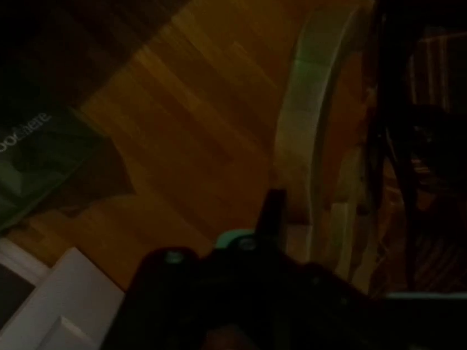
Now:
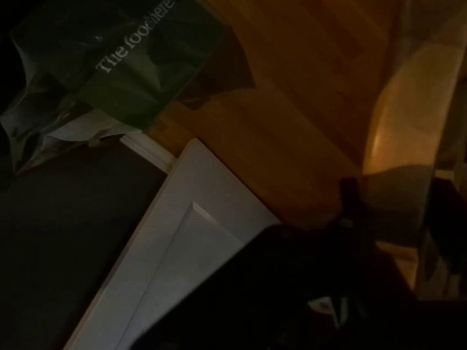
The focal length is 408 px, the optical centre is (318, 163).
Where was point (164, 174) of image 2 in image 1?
[32, 286]
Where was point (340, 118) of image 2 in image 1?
[219, 220]
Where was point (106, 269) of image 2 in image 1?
out of view
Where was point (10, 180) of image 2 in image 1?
out of view
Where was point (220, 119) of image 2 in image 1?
[100, 226]
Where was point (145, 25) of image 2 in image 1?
[13, 135]
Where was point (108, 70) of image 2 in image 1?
out of view
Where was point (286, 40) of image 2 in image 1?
[163, 150]
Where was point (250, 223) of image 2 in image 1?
hidden
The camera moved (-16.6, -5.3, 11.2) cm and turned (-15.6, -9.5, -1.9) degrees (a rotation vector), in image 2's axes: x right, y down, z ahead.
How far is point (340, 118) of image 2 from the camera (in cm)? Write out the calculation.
In image 1: (219, 220)
Lens distortion: small
Without the rotation = (219, 220) rotated by (15.6, 9.5, 1.9) degrees = (289, 106)
Shift in x = 289 - 340 = -51 px
Pixels from centre = 289 - 318 = -29 px
Depth = (focal length * move right - pixels from centre * move ahead) / shift = (408 * (-16.6) - (-29) * 11.2) / (-51) = (-6772.8 - (-324.8)) / (-51) = -6448 / (-51) = 126.4 cm
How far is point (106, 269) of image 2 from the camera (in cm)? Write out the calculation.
In image 1: out of view, so can't triangulate
Depth by eye: about 113.7 cm
